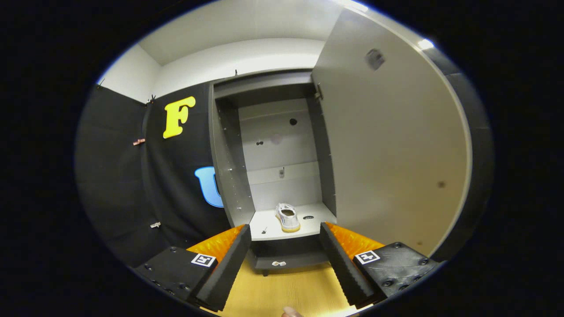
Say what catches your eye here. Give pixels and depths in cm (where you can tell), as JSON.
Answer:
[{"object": "tall grey shoe cabinet", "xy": [228, 175], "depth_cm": 44.5}, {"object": "white shoe", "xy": [287, 216]}, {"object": "wooden floor", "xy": [287, 286]}, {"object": "person", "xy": [291, 312]}]

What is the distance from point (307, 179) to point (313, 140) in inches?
8.54

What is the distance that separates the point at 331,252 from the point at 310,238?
0.641m

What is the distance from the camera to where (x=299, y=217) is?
540 millimetres

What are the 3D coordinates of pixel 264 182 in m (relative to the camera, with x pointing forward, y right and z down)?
(0.670, -0.100, 0.101)

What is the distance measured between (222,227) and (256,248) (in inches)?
14.12

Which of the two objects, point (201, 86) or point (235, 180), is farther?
point (201, 86)

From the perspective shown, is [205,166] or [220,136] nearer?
[220,136]

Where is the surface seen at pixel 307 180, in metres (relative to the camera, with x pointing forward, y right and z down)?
(0.677, 0.105, 0.090)

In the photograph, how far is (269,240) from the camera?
65.2 centimetres

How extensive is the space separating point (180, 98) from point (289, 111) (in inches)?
32.60

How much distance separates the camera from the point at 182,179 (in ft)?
2.429

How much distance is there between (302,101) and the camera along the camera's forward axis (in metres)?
0.640

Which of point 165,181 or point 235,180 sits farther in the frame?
point 165,181

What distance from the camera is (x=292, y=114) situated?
25.51 inches

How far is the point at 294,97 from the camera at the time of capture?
560 mm

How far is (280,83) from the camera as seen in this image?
14.88 inches

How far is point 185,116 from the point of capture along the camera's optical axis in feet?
2.458
